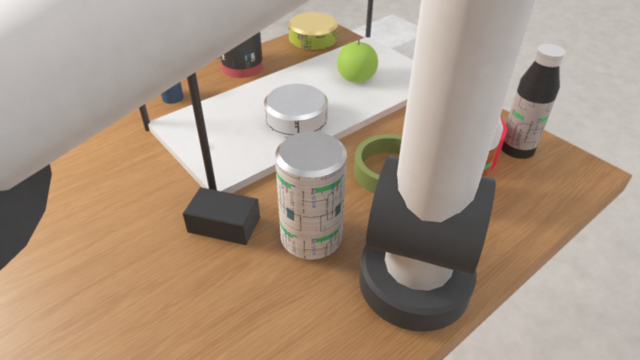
### Which of the bottle at (533, 102) or the can at (311, 193) is the shorter distance from the camera?
It looks like the can is nearer.

### What's the z-distance of the spot at (181, 275) from the camera?
Estimated at 50.0 cm.

### Which is nearer in depth, the spot at (482, 212) or the block at (222, 216)?
Going with the spot at (482, 212).

### Is the spot at (296, 218) in excess of 100 cm from the lens? Reply YES or NO.
NO

### From the camera's point of view, which is nearer: the spot at (327, 161) or the spot at (486, 321)?
That would be the spot at (327, 161).

